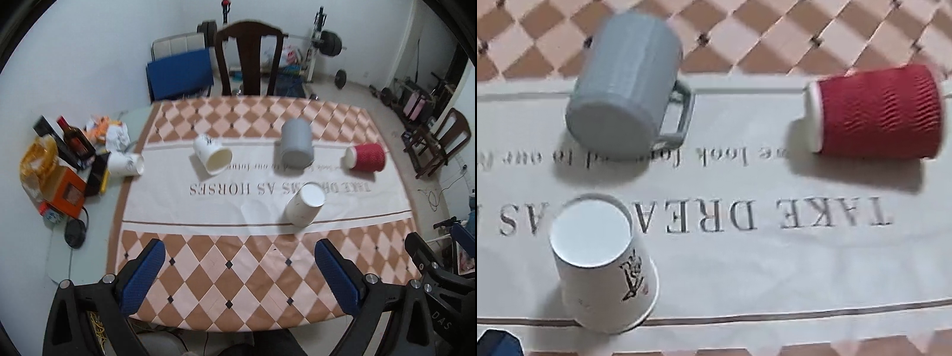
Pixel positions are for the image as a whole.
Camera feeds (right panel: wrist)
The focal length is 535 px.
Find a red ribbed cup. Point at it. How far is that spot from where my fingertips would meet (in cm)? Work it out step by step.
Where the fingertips would meet: pixel (746, 329), depth ≈ 12.9 cm
Red ribbed cup: pixel (876, 113), depth ≈ 40.9 cm
Forward = object depth - fingertip depth = 40.9 - 12.9 = 28.0 cm
Right of the fingertips ≈ 10.4 cm
Down from the fingertips ≈ -9.1 cm
Straight-line distance = √(forward² + right² + down²) = √(28.0² + 10.4² + (-9.1)²) = 31.2 cm
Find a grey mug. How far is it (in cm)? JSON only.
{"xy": [628, 94], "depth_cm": 38.4}
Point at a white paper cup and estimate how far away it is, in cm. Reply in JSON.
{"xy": [604, 265], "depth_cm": 29.4}
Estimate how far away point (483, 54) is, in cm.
49.7
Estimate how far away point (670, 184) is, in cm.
42.7
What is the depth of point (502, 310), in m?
0.353
